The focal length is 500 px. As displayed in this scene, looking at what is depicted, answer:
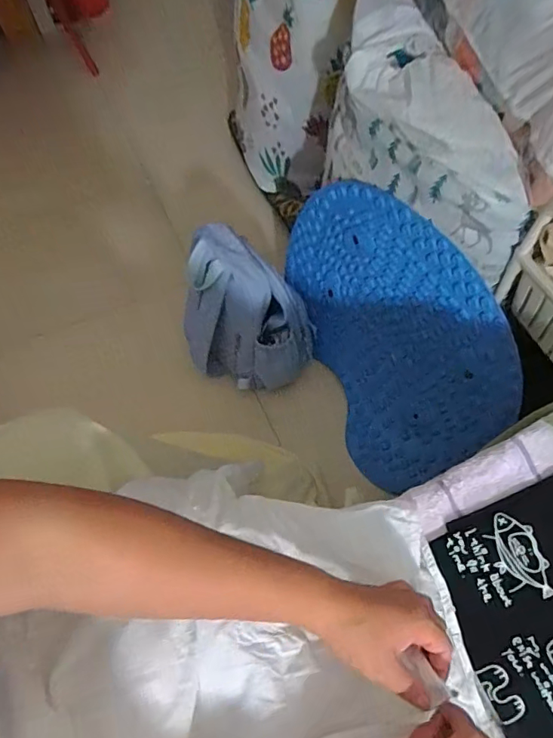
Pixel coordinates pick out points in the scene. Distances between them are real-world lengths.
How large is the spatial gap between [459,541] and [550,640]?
12.1cm

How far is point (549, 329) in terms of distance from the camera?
76.0cm

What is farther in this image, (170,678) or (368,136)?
(368,136)

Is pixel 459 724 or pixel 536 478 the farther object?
pixel 536 478

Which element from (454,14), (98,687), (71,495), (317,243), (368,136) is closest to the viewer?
(71,495)

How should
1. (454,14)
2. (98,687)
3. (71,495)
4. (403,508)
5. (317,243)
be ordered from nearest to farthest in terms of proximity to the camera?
(71,495)
(98,687)
(403,508)
(454,14)
(317,243)

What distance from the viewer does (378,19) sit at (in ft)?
2.800

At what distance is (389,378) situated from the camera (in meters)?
1.037

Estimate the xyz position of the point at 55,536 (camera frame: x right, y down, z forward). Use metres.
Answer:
(-0.129, 0.104, 0.289)

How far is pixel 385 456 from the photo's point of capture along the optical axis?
1.024 metres

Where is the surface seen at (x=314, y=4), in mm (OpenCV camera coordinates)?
(82, -659, 1081)

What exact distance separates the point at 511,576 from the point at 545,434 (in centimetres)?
16.1

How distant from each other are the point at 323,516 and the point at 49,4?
2.063m

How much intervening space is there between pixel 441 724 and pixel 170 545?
24.7 cm

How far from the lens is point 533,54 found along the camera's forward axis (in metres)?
0.641

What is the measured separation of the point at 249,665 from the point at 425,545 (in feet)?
0.694

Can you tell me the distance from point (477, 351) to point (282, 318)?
389 mm

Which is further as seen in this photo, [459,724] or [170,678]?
[170,678]

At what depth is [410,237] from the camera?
2.862ft

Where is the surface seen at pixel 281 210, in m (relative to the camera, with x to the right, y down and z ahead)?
(0.027, -0.406, 1.491)

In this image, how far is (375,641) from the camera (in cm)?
33.7

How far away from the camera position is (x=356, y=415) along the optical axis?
1083mm

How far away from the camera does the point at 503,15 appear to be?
0.678 meters
